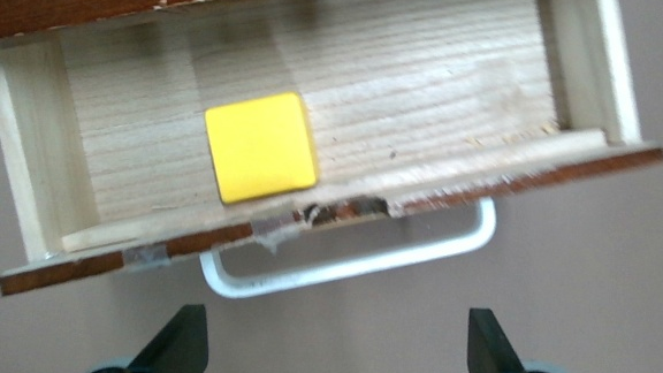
In tool terms, how much left/right and up/down until the tool tip points at the block at column 261, row 147 in cm? Roughly is fine.
4 cm to the left and 6 cm up.
How far away from the fingertips is the handle at column 345, row 266 in cm? Roughly is fine.
I'd put it at 9 cm.
How far ahead, along the approach direction, is the block at column 261, row 147 from the gripper fingers in cm? Roughly is fine.
About 7 cm, forward only.
What is the fingertip distance to the drawer at column 404, row 75 in cm? Roughly is fine.
Approximately 16 cm.
